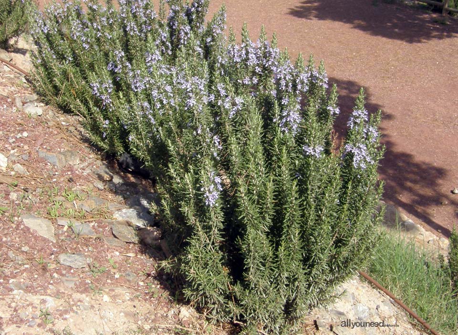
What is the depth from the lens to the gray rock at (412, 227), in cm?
540.6
